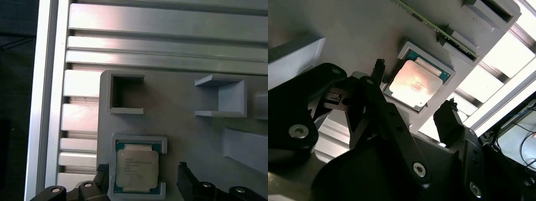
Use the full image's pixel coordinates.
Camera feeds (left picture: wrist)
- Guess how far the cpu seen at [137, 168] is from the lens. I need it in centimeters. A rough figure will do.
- The cpu seen at [137, 168] sits about 17 cm away.
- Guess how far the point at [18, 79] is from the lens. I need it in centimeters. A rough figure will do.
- The point at [18, 79] sits about 105 cm away.
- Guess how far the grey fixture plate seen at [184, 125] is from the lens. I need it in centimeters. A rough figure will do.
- The grey fixture plate seen at [184, 125] sits about 19 cm away.
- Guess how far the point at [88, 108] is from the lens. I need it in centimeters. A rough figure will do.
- The point at [88, 108] sits about 19 cm away.
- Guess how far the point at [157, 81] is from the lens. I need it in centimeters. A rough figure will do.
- The point at [157, 81] sits about 19 cm away.
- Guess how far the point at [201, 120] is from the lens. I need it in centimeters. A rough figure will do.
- The point at [201, 120] sits about 19 cm away.
